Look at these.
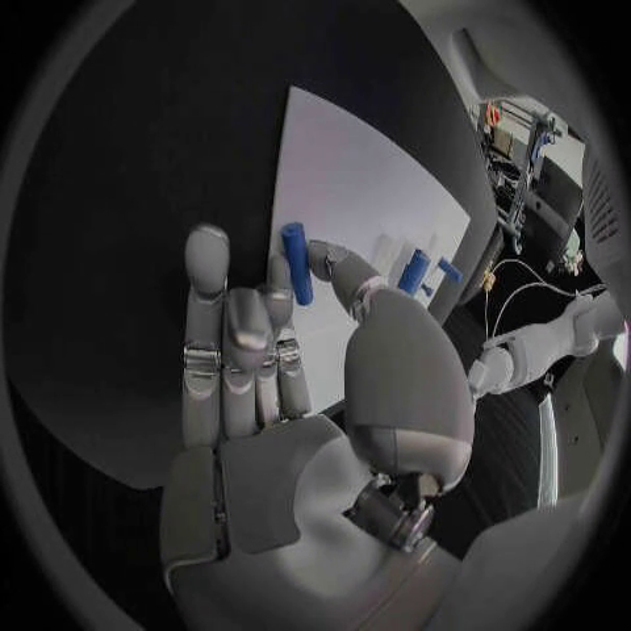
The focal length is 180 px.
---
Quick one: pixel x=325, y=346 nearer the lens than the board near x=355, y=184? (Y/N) N
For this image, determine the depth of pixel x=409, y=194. That's 145 mm.
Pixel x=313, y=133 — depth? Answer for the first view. Roughly 85 mm.
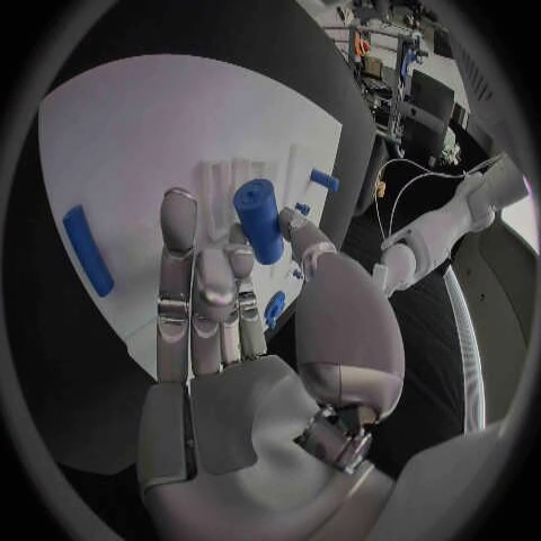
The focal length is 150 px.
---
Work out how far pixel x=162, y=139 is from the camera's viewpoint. Maybe 73 mm.
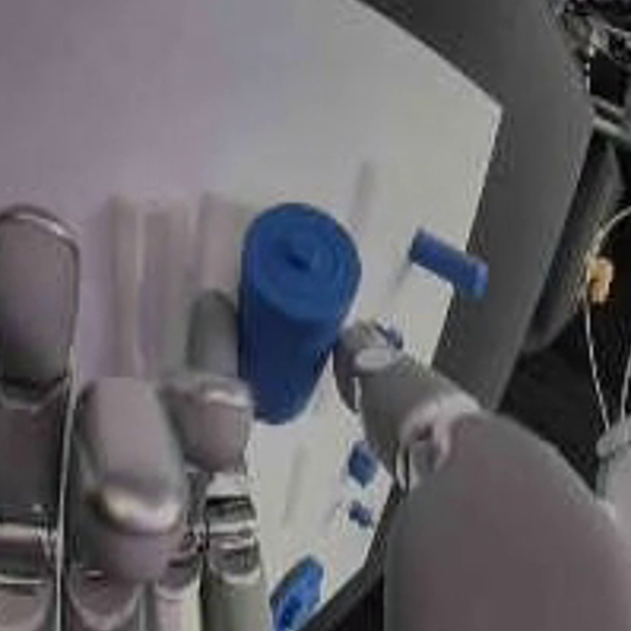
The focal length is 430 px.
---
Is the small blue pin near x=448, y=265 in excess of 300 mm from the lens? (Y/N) N
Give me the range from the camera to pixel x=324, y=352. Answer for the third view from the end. The depth is 217 mm.
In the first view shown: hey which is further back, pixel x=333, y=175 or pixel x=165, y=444 Looks like pixel x=165, y=444.
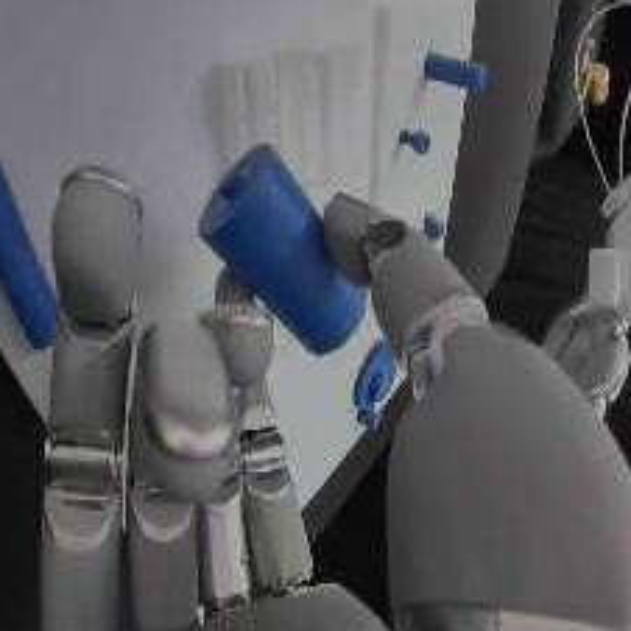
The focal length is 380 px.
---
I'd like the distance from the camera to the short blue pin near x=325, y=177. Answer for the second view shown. Around 191 mm.
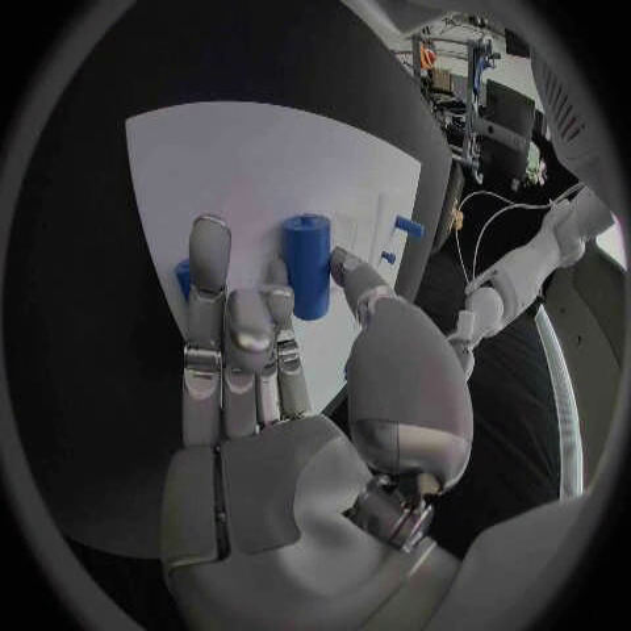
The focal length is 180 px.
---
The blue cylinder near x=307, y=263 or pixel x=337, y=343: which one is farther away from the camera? The more distant is pixel x=337, y=343.
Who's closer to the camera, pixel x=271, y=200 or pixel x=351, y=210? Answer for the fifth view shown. I'd say pixel x=271, y=200.
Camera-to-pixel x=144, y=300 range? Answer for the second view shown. The depth is 109 mm.
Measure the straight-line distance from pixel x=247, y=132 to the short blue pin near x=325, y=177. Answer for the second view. Straight line: 127 mm.
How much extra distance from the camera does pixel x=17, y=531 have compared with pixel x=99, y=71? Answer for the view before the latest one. Pixel x=17, y=531 sits 22 mm further back.
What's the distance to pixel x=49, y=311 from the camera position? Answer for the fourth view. It's 105 mm away.
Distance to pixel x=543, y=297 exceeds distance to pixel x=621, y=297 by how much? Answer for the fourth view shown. It's 1037 mm deeper.
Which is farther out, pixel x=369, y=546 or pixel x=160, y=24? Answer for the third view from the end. Pixel x=369, y=546 is deeper.
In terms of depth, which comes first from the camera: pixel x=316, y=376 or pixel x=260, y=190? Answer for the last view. Closer: pixel x=260, y=190
